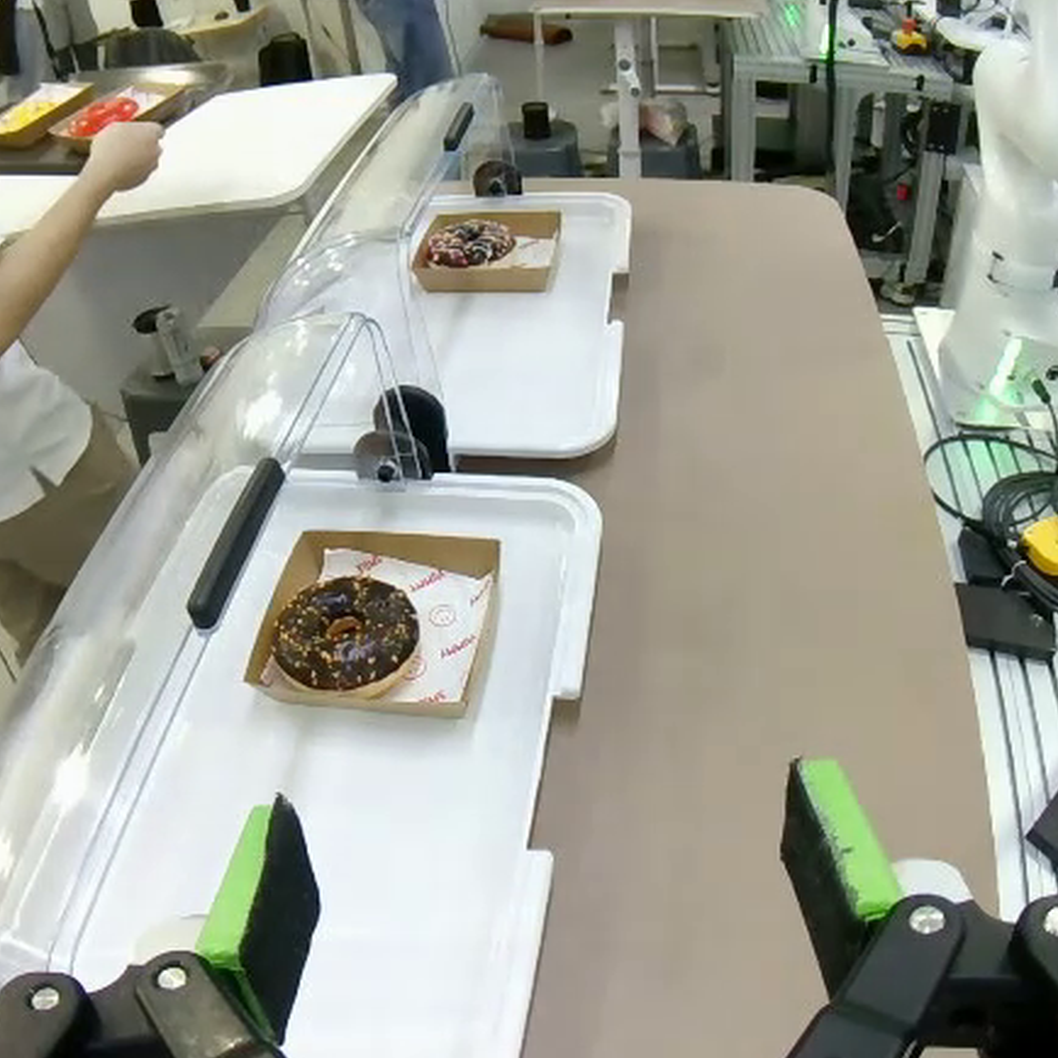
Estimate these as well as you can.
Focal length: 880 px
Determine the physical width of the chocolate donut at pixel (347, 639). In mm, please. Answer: My estimate is 89 mm.
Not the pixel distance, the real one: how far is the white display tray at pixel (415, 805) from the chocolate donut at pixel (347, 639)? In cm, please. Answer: About 11.8 cm apart.
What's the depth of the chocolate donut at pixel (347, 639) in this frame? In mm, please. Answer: I'd estimate 545 mm.
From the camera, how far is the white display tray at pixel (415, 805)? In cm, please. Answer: It's roughly 48.0 cm from the lens.
